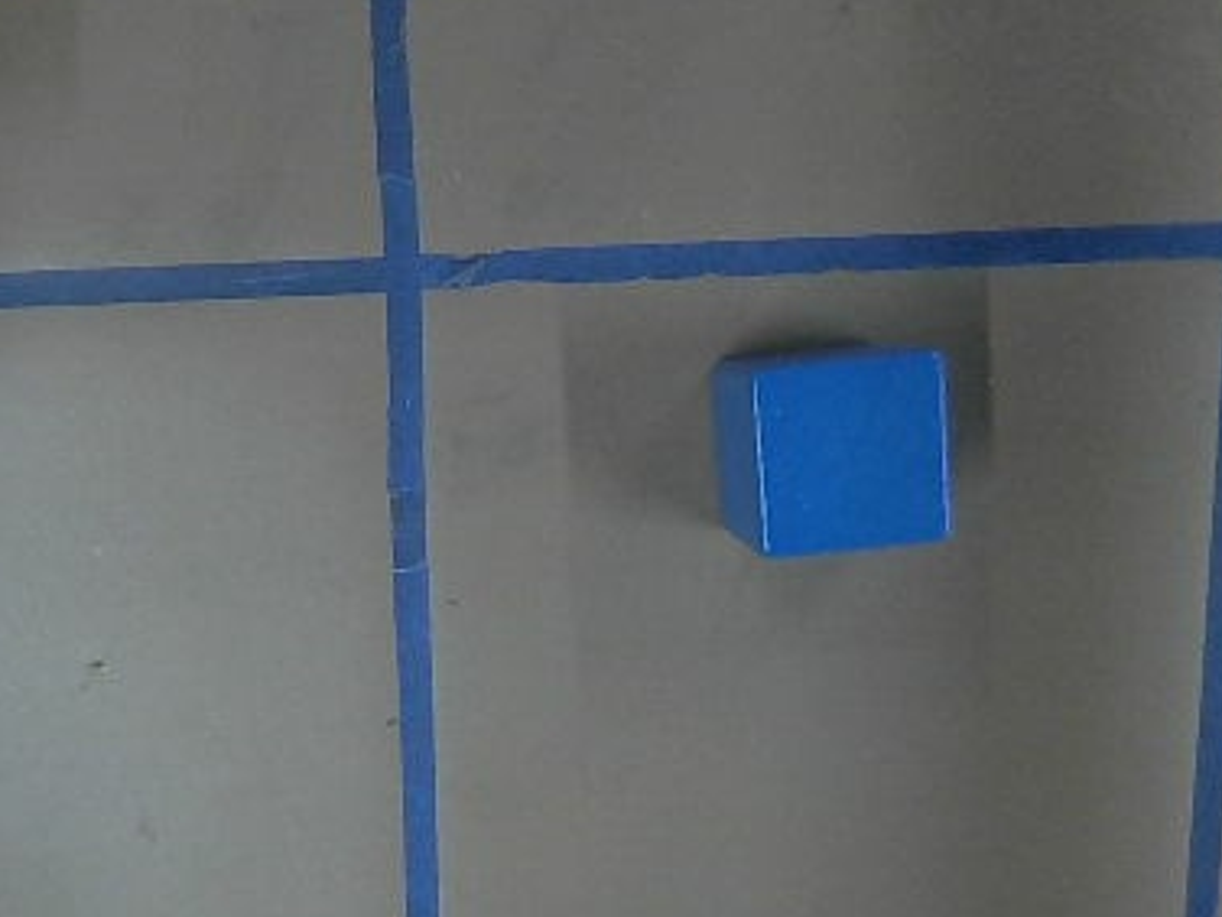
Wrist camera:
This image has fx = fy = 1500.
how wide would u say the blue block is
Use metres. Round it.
Close to 0.06 m.

